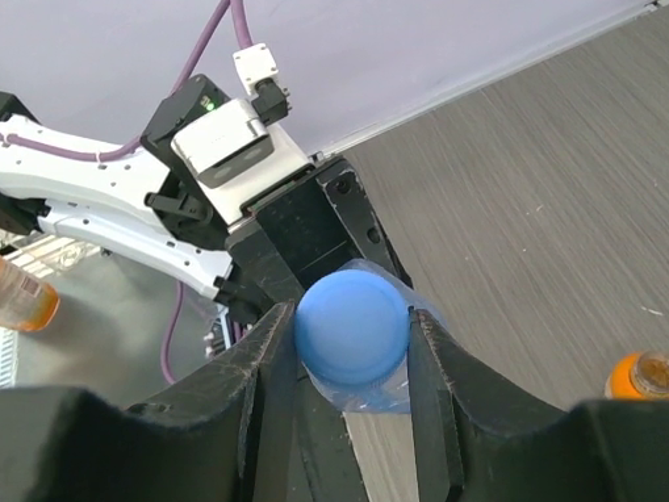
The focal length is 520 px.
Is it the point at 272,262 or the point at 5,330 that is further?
the point at 5,330

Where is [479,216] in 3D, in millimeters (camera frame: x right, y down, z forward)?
(197, -47, 688)

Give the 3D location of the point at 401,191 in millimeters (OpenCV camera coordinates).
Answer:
(99, -87, 750)

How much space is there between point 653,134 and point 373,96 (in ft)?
1.380

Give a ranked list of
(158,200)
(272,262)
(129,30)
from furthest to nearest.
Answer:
1. (129,30)
2. (158,200)
3. (272,262)

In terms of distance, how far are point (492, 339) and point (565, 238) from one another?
0.536ft

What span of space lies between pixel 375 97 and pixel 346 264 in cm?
60.8

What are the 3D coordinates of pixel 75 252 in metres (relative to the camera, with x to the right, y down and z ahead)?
(-0.434, 0.004, 0.889)

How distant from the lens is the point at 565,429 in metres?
0.040

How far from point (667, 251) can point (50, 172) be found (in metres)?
0.649

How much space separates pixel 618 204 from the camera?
63.2 cm

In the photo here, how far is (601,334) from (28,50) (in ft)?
2.517

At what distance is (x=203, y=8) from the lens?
670 mm

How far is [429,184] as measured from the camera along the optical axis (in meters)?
0.740

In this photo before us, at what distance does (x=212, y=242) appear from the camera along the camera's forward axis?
419 mm

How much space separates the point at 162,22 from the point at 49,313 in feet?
1.569

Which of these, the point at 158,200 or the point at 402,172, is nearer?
the point at 158,200

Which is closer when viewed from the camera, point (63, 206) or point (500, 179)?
point (63, 206)

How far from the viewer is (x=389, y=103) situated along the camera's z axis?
869 mm

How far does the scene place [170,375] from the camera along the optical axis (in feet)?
2.357

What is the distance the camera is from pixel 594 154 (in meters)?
0.678

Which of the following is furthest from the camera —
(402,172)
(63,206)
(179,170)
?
(402,172)

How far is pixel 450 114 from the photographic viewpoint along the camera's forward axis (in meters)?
0.792
